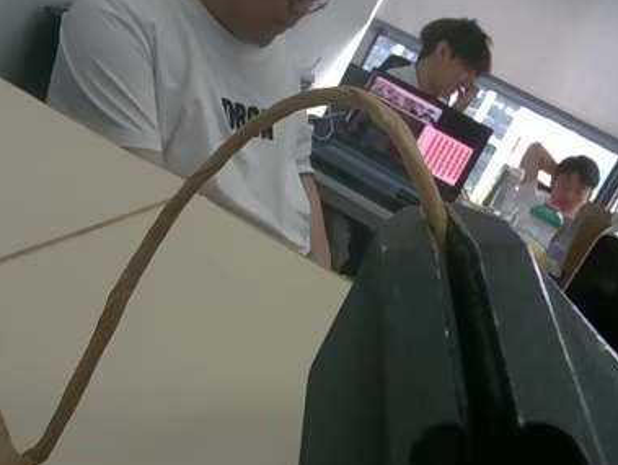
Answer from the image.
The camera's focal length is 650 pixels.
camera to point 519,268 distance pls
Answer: Around 7.3 centimeters.
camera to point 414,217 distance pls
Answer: Around 8.4 centimeters.
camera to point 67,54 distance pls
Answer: Around 90.3 centimeters.
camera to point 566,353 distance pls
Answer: Around 6.3 centimeters.
